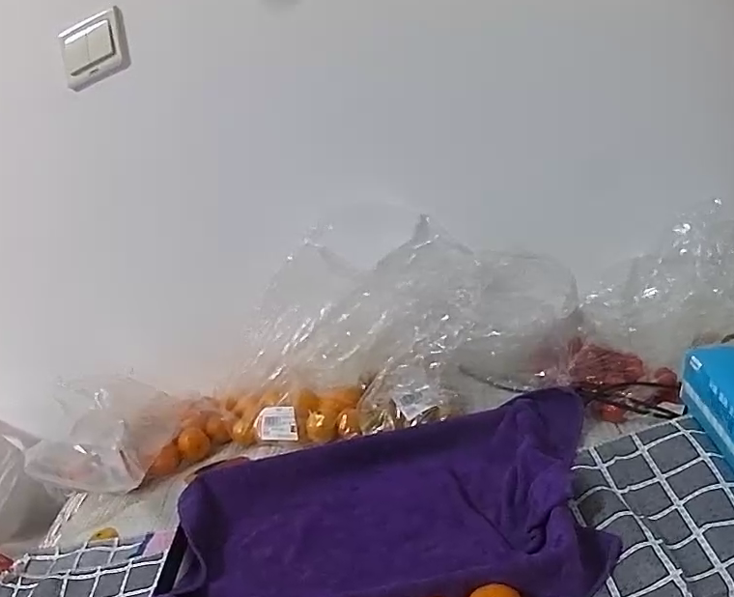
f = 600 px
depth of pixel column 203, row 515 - 20in.
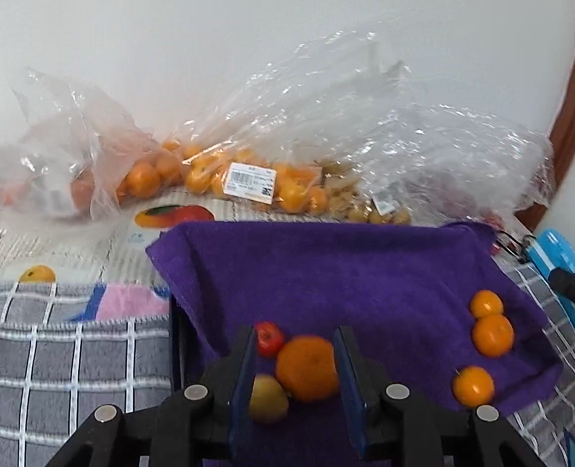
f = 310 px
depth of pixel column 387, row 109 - 14in.
